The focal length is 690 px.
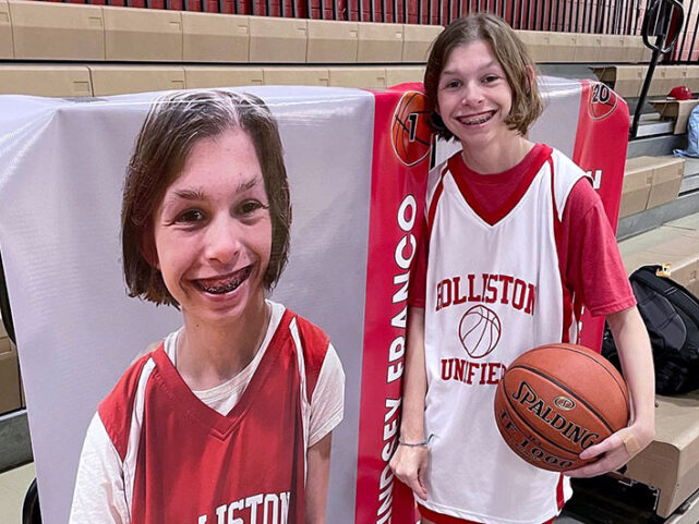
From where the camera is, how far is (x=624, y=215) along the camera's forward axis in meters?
3.84

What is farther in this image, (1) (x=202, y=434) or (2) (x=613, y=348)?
(2) (x=613, y=348)

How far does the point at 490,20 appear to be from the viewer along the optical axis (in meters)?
1.24

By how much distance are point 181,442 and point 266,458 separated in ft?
0.62

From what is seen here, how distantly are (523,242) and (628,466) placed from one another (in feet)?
3.81

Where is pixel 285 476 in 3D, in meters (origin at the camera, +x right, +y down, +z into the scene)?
(-0.12, 0.39, 1.26)

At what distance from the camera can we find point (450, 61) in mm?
1245

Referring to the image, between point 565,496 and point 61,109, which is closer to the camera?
point 61,109

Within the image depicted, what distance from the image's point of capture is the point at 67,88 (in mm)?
2719

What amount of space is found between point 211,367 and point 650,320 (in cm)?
186

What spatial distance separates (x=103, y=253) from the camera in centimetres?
93

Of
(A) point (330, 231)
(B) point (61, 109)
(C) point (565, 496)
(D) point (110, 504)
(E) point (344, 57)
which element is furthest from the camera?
(E) point (344, 57)

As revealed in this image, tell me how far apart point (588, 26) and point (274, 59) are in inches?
208

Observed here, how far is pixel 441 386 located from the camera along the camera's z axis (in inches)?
56.2

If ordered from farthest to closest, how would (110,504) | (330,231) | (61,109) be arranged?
(330,231) > (110,504) > (61,109)

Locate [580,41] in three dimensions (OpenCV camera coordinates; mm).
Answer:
(2209, -2106, 6662)

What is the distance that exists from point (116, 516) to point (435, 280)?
738 millimetres

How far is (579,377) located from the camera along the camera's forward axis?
1284 millimetres

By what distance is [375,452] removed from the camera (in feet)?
4.84

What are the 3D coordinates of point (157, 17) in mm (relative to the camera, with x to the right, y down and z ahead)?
(-1031, -1312, 3690)

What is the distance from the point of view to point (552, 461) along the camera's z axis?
1.29 metres

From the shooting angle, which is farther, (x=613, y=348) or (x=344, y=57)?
(x=344, y=57)

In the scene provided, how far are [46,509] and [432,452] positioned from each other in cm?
77
